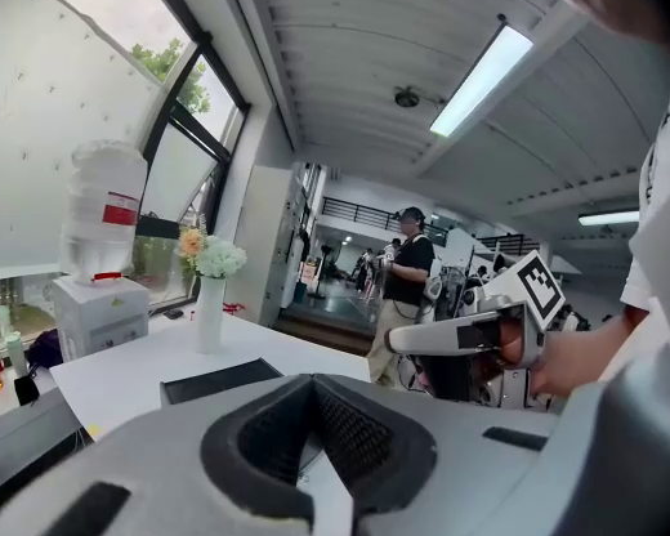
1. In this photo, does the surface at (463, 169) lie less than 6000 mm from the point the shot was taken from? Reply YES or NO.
YES
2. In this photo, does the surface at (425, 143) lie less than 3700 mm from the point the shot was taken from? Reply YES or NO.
YES
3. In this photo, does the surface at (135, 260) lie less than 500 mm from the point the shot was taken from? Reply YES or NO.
NO
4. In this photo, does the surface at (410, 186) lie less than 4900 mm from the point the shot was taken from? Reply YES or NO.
YES
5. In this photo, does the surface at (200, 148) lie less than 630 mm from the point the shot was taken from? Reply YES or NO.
NO
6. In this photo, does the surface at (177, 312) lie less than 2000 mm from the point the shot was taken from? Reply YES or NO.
YES
